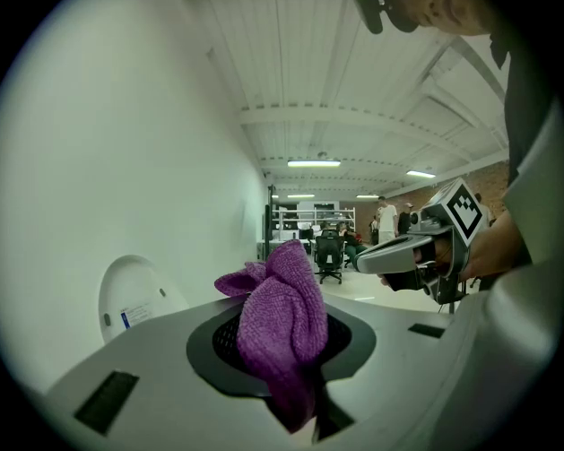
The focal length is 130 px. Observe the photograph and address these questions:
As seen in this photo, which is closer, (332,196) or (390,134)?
(390,134)

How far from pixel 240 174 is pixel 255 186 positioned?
108.3 centimetres

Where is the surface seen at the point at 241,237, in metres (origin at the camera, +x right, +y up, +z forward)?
(-0.747, -0.216, 2.444)

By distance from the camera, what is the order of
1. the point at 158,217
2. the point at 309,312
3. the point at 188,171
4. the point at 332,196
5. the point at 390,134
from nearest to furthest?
1. the point at 309,312
2. the point at 158,217
3. the point at 188,171
4. the point at 390,134
5. the point at 332,196

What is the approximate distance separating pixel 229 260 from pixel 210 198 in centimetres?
97.6

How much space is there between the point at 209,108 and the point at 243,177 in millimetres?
1396

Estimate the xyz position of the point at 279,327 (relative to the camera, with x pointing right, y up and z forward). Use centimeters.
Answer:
(-0.1, -5.4, 6.1)

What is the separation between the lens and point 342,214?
4431mm

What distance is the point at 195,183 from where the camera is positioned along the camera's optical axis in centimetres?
112.8

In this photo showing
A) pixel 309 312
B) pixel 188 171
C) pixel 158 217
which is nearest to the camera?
pixel 309 312

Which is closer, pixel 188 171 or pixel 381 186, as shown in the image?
pixel 188 171

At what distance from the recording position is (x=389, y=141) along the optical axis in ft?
8.146

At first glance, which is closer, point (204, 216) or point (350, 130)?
point (204, 216)

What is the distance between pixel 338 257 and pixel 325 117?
9.690 feet

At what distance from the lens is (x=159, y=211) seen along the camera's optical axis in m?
0.734

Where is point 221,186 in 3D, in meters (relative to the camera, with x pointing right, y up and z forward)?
(-0.795, 0.518, 1.648)

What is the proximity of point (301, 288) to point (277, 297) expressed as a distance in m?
0.015

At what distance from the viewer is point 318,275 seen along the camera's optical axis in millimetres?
3317

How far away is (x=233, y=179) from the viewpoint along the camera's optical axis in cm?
204.9

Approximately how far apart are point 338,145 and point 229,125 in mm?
2575

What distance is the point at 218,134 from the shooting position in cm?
144.0

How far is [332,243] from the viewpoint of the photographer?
304.0 cm

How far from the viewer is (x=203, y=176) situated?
1.261m
